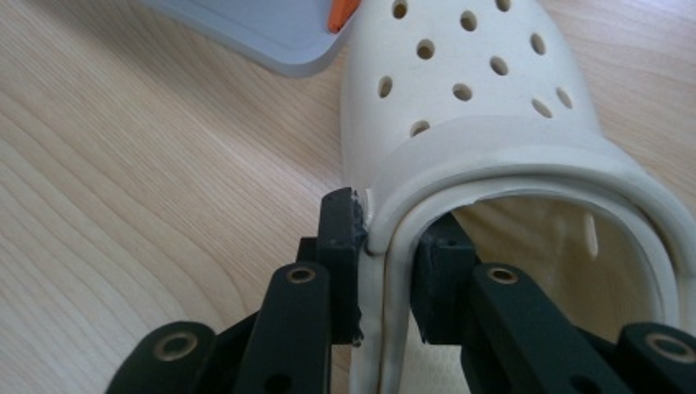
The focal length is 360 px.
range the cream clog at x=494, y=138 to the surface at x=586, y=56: 17 centimeters.
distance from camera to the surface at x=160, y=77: 21 centimeters.
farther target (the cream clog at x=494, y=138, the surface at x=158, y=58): The surface at x=158, y=58.
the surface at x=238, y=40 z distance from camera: 21 centimeters.
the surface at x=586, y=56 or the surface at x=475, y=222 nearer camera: The surface at x=475, y=222.
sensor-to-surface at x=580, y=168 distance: 7 centimeters.
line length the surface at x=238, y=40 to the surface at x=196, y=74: 3 centimeters.
